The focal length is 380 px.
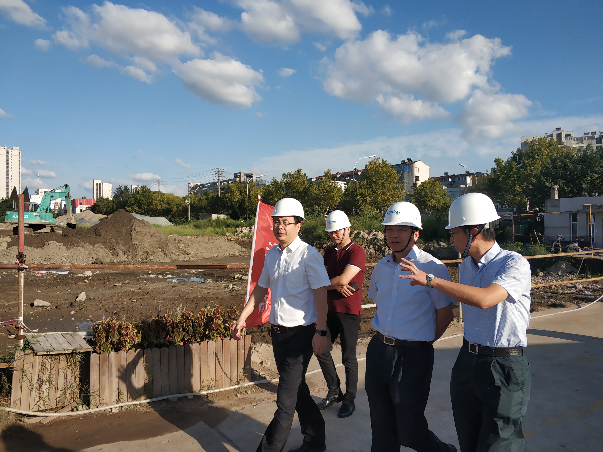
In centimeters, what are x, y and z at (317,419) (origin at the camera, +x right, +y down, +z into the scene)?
(12, 142, 280)

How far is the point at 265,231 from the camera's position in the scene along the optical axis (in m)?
4.64

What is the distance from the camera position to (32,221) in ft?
63.5

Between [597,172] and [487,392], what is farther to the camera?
[597,172]

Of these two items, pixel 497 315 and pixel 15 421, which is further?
pixel 15 421

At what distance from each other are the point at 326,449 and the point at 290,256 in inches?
58.8

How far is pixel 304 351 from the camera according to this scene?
2685 mm

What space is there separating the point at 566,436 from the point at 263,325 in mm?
5125

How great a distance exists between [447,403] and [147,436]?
2654 millimetres

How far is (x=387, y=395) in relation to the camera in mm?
2310

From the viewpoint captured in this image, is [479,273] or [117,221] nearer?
[479,273]

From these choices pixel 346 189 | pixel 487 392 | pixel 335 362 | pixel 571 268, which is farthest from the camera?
pixel 346 189

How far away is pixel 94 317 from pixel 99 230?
17.9 m

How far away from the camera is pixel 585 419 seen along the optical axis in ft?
10.6

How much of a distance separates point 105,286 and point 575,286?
15.0 metres

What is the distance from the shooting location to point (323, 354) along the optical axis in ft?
11.4

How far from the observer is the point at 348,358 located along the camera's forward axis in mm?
3472

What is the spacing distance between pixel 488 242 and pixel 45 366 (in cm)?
376

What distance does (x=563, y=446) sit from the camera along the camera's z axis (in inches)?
112

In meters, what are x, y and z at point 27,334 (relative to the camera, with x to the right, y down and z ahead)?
(-2.62, 1.04, 3.65)

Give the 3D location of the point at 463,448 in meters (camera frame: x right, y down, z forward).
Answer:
(0.87, 1.20, 2.06)

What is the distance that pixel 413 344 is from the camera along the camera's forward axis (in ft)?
7.36

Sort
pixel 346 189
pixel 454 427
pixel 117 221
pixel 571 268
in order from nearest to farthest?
pixel 454 427 < pixel 571 268 < pixel 117 221 < pixel 346 189
